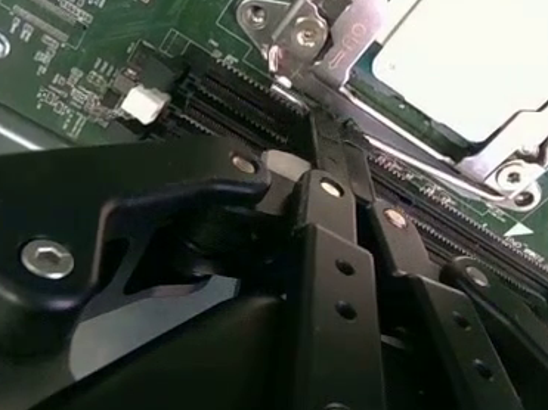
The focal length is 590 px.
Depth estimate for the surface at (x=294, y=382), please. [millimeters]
From the lens, the surface at (x=294, y=382) is about 67 millimeters away.

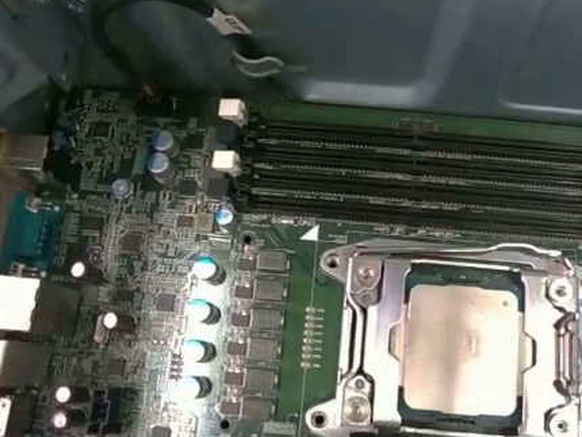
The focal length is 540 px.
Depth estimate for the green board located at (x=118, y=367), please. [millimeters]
From the lens, the green board located at (x=118, y=367) is about 191 millimeters away.

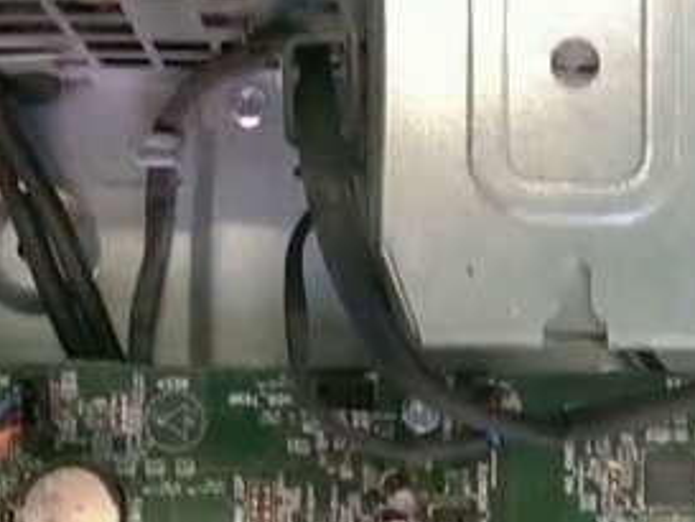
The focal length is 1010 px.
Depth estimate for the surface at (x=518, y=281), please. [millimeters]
From the lens, the surface at (x=518, y=281) is about 128 millimeters away.

